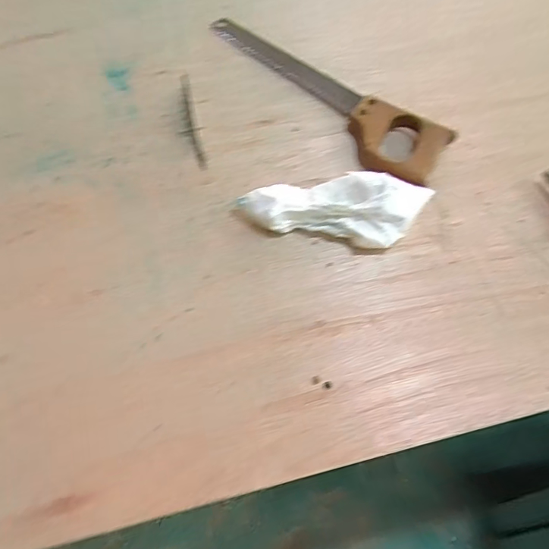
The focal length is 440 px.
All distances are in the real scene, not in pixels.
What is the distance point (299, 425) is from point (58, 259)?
297mm

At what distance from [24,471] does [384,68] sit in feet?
1.990

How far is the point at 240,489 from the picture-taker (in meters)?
0.355

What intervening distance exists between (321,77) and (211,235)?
0.266 m

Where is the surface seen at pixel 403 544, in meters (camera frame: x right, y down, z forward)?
(0.299, 0.625, 1.010)

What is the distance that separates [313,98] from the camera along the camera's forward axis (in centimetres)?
55.0

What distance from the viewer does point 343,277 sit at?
1.449 ft

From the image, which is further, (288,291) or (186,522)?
(186,522)

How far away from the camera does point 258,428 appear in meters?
0.378

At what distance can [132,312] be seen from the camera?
429mm

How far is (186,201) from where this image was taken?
48.4 centimetres

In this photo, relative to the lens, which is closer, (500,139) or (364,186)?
(364,186)

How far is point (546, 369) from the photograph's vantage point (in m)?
0.395

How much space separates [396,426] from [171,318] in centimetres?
22.8

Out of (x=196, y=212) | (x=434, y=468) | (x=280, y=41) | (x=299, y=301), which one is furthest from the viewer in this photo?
(x=434, y=468)

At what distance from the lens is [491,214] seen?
478mm

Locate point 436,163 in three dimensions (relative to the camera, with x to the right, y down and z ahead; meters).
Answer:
(0.180, -0.124, 0.486)

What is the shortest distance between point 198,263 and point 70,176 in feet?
0.635

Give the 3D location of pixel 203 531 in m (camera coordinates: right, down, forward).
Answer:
(-0.169, 0.612, 1.038)

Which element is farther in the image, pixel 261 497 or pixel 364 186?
pixel 261 497

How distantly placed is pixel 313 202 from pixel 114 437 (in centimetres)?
29.0

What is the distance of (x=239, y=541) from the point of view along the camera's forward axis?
1.034 meters

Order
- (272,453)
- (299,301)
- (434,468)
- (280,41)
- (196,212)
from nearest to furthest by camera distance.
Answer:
(272,453), (299,301), (196,212), (280,41), (434,468)
